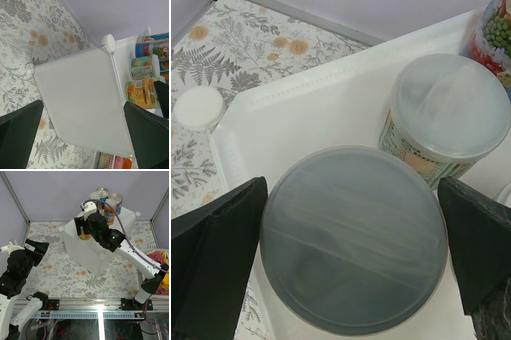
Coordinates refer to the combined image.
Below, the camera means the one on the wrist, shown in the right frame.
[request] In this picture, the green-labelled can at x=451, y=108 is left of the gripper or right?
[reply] right
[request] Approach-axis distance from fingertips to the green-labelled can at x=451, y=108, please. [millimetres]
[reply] around 47 millimetres
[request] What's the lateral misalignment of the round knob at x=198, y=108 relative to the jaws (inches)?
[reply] left 4.5 inches
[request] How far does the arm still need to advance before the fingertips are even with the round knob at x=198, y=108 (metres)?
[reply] around 0.090 metres
